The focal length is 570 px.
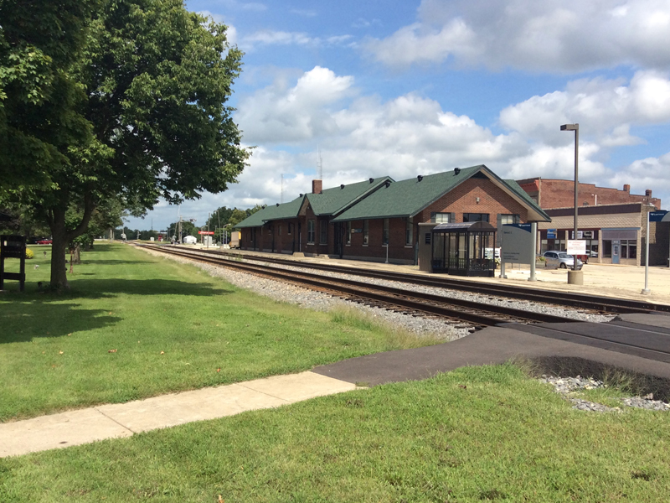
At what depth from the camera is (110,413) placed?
5.88 m

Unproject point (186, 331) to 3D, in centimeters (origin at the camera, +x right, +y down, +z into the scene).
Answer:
(-279, 150, 1056)

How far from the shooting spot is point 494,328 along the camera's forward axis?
37.6 feet

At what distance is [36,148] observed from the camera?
29.7 ft

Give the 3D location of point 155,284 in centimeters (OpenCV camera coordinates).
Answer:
(-691, 127, 2163)

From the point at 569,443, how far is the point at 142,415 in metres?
4.10

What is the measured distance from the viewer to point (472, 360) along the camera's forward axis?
27.6 ft

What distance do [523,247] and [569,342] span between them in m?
20.0

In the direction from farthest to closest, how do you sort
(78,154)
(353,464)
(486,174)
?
(486,174) > (78,154) > (353,464)

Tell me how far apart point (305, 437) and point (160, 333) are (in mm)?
6135

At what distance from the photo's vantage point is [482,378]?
7.17 meters

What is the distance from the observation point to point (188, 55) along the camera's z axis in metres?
16.6

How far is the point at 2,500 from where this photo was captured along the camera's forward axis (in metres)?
3.80

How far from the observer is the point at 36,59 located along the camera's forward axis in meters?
8.63

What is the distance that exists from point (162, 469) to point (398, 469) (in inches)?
70.9

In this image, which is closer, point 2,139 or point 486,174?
point 2,139

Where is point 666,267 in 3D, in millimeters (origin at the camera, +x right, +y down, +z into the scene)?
(28405, 1405, 49135)

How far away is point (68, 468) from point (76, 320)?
8070mm

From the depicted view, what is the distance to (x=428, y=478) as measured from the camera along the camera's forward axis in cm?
415

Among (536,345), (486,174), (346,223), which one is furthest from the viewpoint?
(346,223)

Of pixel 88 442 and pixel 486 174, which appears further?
pixel 486 174

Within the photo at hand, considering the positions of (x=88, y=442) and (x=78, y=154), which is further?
(x=78, y=154)

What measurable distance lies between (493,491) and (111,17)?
1711 centimetres
